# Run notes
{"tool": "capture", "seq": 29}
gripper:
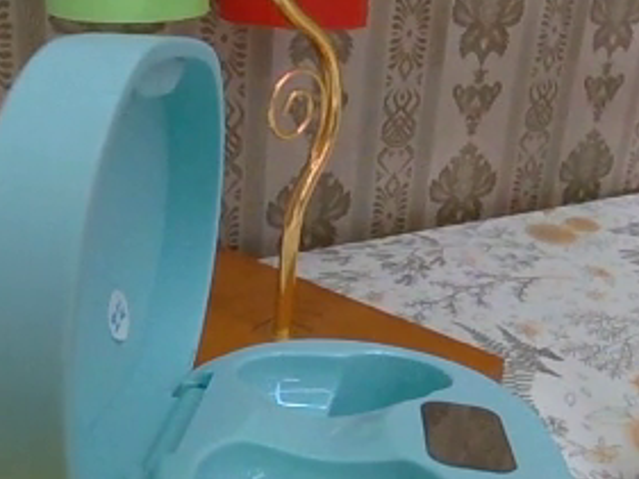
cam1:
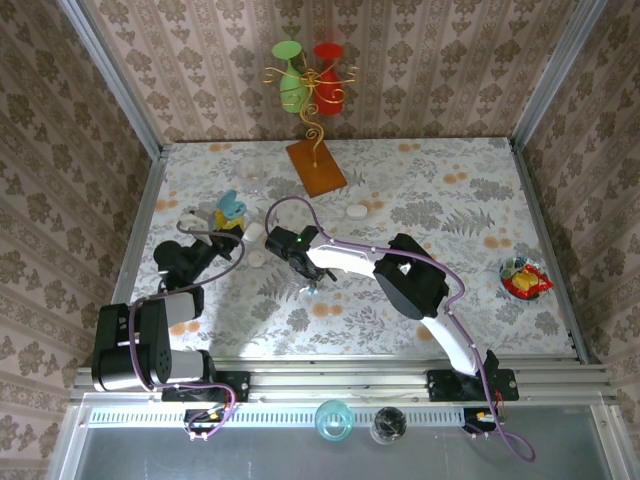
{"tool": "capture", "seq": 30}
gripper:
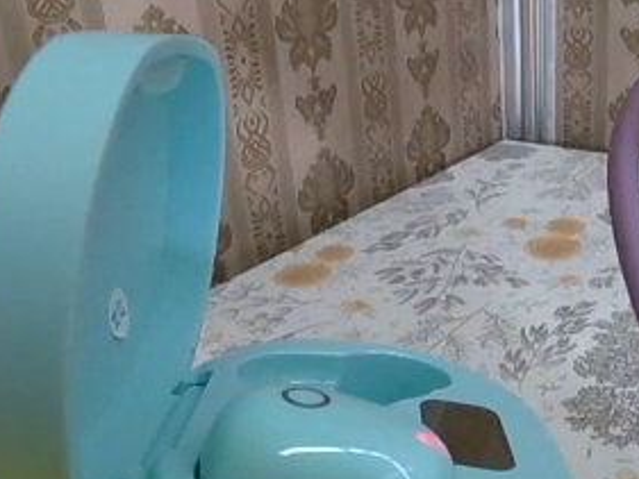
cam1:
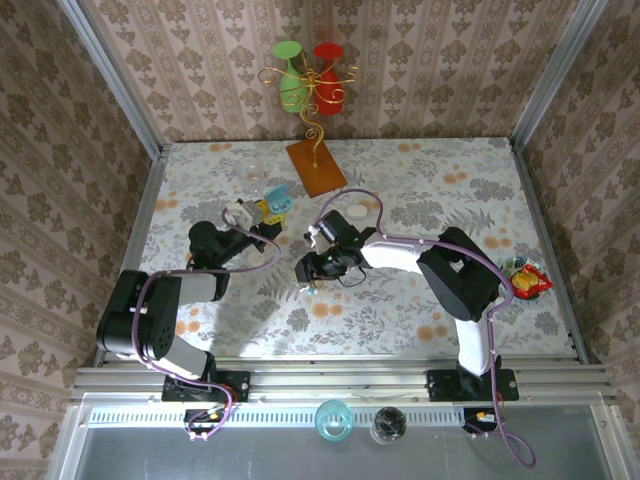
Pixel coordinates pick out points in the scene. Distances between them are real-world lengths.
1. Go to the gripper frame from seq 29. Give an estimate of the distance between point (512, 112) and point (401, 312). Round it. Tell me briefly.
Best guess: 9 in.
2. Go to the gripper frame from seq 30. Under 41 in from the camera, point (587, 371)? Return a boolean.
true
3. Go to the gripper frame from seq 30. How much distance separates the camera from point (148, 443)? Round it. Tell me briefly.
Depth: 3 in.
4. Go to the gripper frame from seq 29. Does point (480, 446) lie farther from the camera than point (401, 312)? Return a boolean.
false
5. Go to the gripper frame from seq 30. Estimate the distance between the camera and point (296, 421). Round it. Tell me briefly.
I'd estimate 3 in.
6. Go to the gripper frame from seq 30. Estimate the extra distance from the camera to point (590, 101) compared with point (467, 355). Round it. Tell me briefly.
14 in farther.
